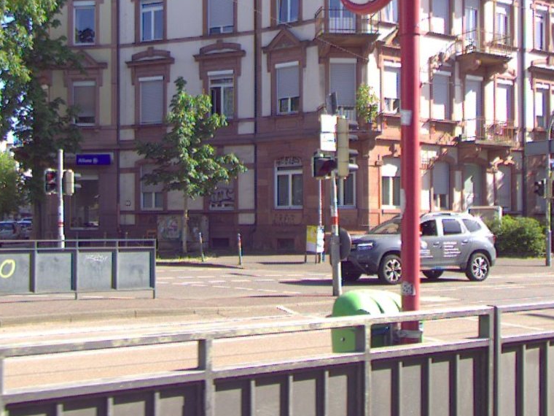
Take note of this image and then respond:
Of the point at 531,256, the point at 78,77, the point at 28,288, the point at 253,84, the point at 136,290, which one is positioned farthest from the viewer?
the point at 78,77

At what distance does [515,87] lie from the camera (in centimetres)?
3484

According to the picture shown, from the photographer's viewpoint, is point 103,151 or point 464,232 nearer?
point 464,232

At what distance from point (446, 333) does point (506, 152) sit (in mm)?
26673

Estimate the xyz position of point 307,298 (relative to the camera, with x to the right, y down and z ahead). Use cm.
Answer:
(52, 151, 1256)

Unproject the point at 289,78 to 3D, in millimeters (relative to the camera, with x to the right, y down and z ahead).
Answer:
(464, -5102, 29592)

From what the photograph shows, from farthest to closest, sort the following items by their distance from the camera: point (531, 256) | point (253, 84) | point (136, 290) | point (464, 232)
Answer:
point (253, 84) → point (531, 256) → point (464, 232) → point (136, 290)

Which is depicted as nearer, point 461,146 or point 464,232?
point 464,232

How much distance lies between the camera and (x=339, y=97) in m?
29.2

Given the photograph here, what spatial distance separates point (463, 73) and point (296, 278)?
18.7 meters

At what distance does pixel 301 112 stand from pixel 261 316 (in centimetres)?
1887

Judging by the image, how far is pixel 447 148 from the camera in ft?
106

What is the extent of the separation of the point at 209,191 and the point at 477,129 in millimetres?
12434

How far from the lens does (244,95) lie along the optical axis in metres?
30.6

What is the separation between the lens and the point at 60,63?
31979 mm

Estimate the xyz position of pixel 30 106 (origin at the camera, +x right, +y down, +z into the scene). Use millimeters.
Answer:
(-10132, -3991, 28676)

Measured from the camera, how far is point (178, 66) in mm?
31417

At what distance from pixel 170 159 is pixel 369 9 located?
24.6 meters

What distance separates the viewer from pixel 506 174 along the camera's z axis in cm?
3457

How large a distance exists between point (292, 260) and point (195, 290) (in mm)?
10966

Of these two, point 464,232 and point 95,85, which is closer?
point 464,232

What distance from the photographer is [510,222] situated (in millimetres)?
29158

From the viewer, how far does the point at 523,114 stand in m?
35.0
